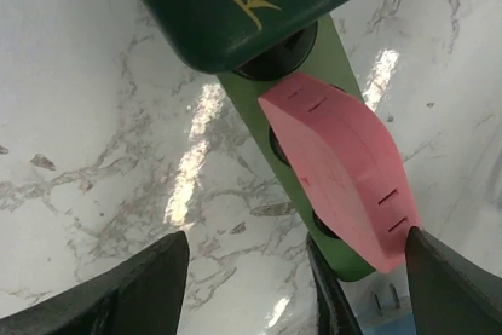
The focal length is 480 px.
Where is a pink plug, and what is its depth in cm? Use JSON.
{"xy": [335, 168], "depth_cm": 14.2}
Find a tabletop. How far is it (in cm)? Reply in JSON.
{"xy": [40, 97], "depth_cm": 17.4}
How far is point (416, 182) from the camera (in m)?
0.263
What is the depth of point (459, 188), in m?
0.278
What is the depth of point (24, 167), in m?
0.184
